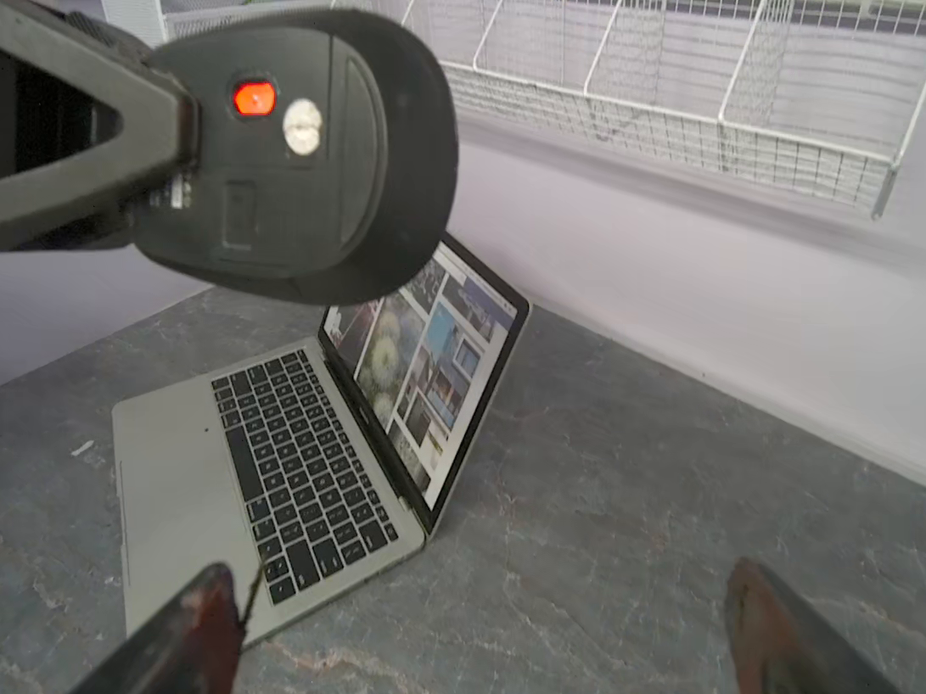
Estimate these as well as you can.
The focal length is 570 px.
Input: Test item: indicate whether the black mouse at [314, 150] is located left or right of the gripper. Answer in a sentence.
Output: To center on the black mouse at [314, 150], the arm must translate left.
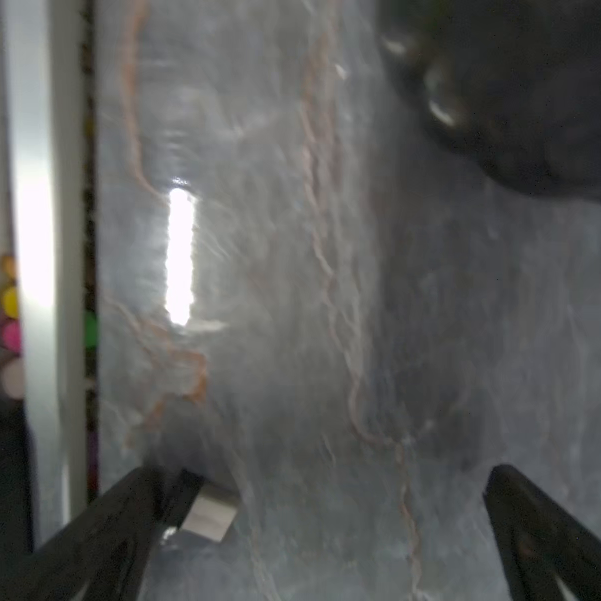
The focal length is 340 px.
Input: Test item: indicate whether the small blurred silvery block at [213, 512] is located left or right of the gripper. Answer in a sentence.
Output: To center on the small blurred silvery block at [213, 512], the arm must translate left.
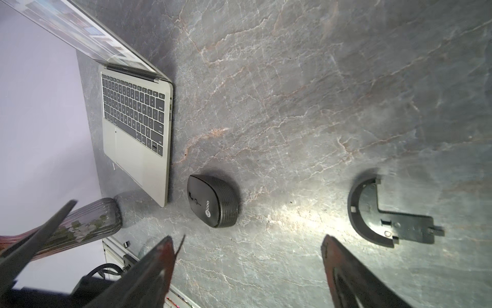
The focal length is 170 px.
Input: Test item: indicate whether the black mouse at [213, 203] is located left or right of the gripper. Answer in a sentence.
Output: To center on the black mouse at [213, 203], the arm must translate left.
